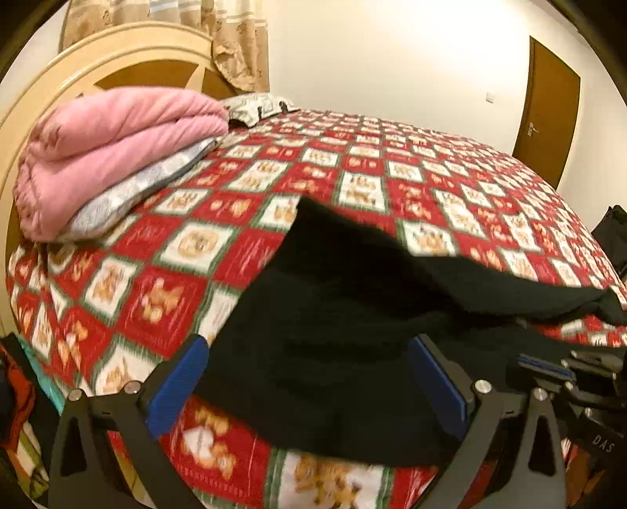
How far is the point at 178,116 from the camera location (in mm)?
396

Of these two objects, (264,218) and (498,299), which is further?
(264,218)

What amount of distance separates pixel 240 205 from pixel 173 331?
212 millimetres

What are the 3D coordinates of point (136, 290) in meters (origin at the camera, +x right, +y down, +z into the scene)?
(-0.190, 0.026, 0.220)

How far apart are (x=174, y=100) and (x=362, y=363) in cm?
57.8

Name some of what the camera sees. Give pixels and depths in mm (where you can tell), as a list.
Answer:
- brown door [549, 105]
- folded pink quilt [117, 148]: 275 mm
- cream headboard [39, 117]
- red checked bedspread [352, 165]: 484 mm
- pillow [258, 105]: 812 mm

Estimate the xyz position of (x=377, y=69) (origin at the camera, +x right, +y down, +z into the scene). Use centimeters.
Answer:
(58.1, -162.9, 139.9)

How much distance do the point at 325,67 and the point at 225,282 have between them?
2043 millimetres

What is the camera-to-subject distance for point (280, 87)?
1564mm

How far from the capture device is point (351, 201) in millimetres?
364

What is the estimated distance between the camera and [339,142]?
24.28 inches

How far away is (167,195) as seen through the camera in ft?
1.22

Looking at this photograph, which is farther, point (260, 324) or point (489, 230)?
point (489, 230)

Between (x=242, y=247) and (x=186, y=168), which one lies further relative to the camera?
(x=186, y=168)

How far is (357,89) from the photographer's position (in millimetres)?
1552

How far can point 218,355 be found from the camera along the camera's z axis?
0.17 m

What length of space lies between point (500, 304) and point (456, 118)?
7.344 feet

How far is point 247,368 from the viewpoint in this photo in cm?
16.4
